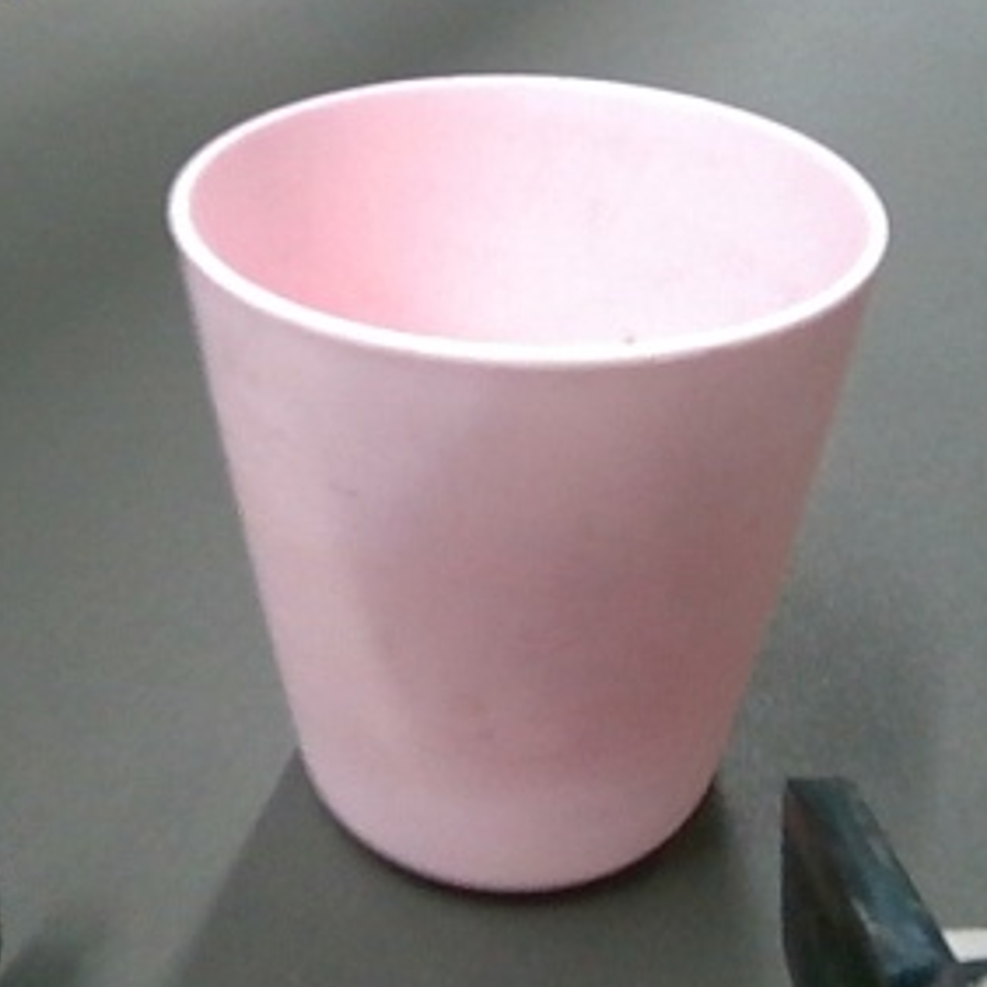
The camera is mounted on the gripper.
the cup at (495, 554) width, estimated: 6.4 cm
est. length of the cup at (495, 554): 9.7 cm
